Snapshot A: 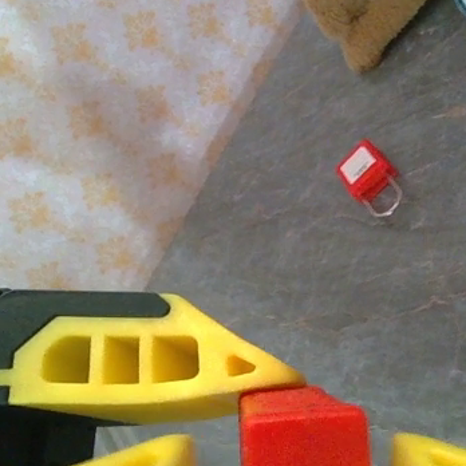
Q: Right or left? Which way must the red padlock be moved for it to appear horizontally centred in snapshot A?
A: Left
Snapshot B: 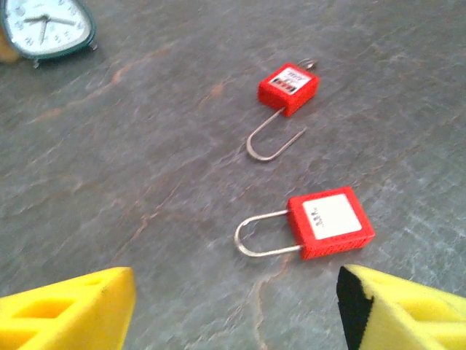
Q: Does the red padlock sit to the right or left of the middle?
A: Right
